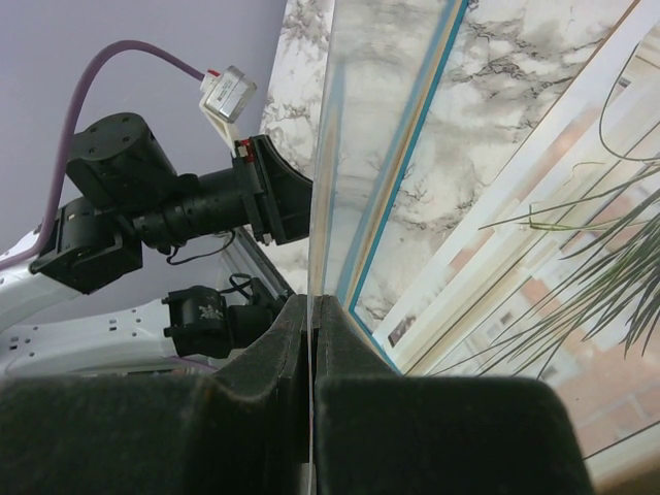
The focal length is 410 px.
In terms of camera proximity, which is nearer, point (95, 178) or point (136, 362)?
point (95, 178)

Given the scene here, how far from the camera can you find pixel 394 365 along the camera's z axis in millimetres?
364

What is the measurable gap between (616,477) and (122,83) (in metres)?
0.750

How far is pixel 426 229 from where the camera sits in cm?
34.9

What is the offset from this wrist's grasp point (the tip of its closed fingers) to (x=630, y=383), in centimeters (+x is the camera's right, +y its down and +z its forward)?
(16.2, 5.0, 6.0)

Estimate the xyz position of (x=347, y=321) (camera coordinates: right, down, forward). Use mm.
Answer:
(4, 20, 113)

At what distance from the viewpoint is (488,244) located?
0.289 m

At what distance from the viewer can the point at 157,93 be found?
66.3 centimetres

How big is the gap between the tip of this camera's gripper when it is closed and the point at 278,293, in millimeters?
448

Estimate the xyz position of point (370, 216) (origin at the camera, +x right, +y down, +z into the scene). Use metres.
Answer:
(0.038, -0.034, 0.408)

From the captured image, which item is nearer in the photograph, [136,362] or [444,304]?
[444,304]

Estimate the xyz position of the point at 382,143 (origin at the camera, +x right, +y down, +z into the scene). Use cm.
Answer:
(4.9, -10.6, 40.6)

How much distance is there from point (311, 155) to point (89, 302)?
53.5cm

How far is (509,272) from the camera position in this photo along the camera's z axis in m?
0.273

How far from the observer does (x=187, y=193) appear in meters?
0.363

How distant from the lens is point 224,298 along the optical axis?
567 millimetres

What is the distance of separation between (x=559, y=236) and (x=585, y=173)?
1.55 inches

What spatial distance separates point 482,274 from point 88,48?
2.133ft

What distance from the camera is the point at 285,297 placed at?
0.574m

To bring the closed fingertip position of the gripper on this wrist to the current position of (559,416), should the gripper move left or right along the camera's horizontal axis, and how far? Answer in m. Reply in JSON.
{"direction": "right", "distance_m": 0.024}

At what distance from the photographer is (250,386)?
0.069m

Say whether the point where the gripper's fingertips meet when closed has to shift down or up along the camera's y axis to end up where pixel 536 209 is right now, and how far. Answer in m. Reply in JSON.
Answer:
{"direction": "up", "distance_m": 0.045}

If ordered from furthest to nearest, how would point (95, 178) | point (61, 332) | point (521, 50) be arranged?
point (61, 332), point (95, 178), point (521, 50)

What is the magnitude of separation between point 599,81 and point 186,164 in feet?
2.138

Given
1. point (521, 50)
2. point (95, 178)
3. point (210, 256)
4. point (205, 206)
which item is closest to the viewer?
point (521, 50)

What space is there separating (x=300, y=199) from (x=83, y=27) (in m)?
0.485
